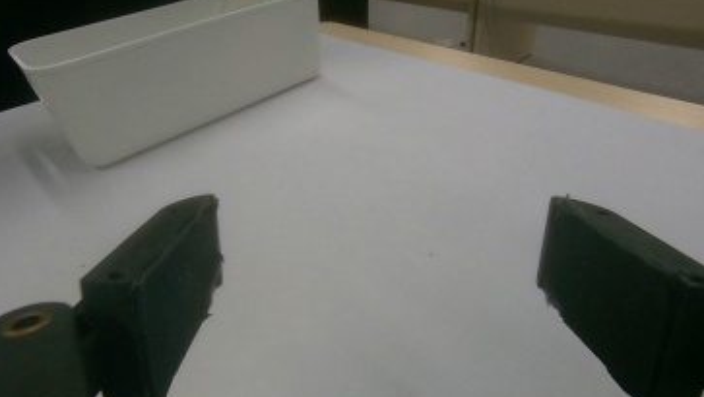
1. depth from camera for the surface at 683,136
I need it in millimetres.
That's 335 millimetres.
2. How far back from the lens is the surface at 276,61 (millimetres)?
The depth is 415 millimetres.
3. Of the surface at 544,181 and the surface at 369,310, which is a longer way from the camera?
The surface at 544,181, it's more distant.
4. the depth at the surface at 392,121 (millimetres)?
It's about 388 millimetres away.
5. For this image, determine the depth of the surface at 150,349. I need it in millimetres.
The surface at 150,349 sits about 65 millimetres away.
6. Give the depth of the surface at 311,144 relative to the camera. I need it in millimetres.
About 364 millimetres from the camera.
